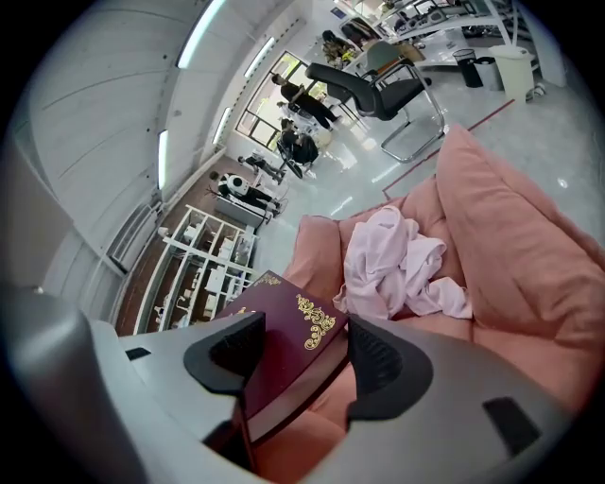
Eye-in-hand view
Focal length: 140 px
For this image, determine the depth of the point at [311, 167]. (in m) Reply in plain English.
In this image, the depth of the point at [311, 167] is roughly 2.85 m.

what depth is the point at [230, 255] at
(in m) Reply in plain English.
The camera sees the point at [230, 255] at a depth of 3.15 m.

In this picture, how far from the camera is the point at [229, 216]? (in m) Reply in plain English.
From the viewpoint of this photo, the point at [229, 216] is 4.27 m away.

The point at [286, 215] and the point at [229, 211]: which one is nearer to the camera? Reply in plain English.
Between the point at [229, 211] and the point at [286, 215], the nearer to the camera turns out to be the point at [286, 215].

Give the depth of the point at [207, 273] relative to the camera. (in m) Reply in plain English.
From the lens, the point at [207, 273] is about 2.82 m away.

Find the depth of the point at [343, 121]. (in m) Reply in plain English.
The point at [343, 121] has a depth from the camera of 2.50 m.

